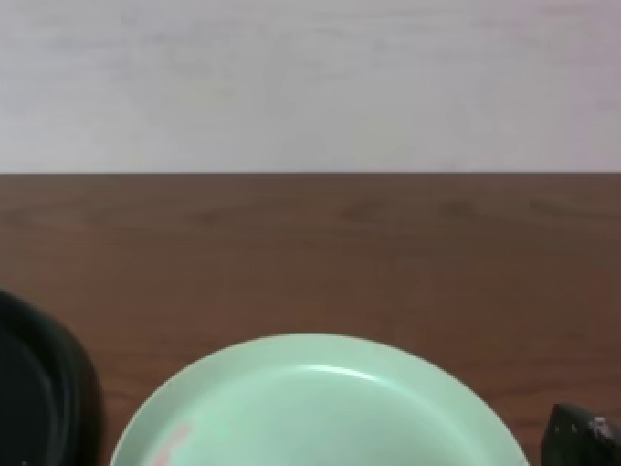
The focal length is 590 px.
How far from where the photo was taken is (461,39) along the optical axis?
1.888 ft

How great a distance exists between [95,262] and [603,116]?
1.618ft

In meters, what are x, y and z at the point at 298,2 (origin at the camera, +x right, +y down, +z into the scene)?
(-0.013, -0.215, 0.560)

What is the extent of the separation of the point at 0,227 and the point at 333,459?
0.398m

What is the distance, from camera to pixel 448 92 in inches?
23.54

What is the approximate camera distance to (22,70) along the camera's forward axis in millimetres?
586

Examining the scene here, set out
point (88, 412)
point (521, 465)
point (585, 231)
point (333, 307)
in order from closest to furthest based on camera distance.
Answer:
point (521, 465)
point (88, 412)
point (333, 307)
point (585, 231)

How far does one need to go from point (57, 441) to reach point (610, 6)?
0.567 metres

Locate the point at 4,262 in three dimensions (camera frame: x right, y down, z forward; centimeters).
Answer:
(-25.8, 2.4, 47.1)

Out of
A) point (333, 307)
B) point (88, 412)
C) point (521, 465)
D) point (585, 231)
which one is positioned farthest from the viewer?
point (585, 231)

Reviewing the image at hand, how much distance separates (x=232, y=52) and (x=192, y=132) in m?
0.094

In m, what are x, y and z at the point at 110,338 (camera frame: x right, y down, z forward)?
(-0.135, 0.072, 0.385)

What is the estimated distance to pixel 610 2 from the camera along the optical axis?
0.560m

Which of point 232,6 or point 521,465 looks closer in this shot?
point 521,465

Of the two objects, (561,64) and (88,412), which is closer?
(88,412)

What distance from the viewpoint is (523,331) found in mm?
402

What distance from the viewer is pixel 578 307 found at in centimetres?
42.6

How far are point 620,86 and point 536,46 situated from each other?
0.294ft

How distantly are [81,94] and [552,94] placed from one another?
46.7 cm

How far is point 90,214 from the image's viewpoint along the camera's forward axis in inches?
21.60

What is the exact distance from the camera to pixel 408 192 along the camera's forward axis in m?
0.595

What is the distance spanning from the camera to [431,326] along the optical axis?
40.6 cm
